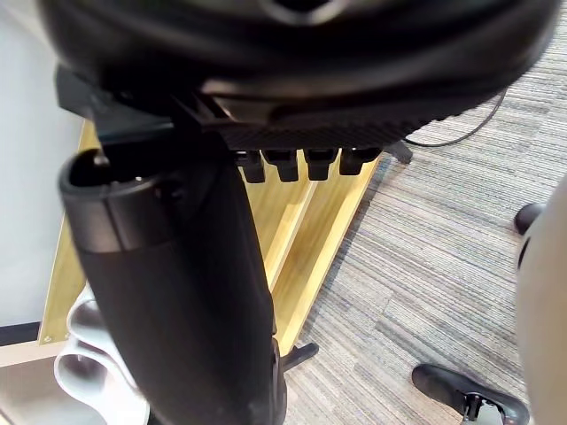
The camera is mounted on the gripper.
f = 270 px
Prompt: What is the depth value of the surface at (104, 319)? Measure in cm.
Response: Approximately 5.5 cm.

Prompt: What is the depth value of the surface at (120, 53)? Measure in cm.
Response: Approximately 4.2 cm.

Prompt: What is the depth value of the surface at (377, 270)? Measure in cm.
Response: Approximately 62.7 cm.

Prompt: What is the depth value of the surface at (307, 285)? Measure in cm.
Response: Approximately 61.7 cm.

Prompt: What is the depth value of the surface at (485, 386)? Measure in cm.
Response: Approximately 49.0 cm.

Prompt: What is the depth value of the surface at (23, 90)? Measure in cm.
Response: Approximately 31.3 cm.

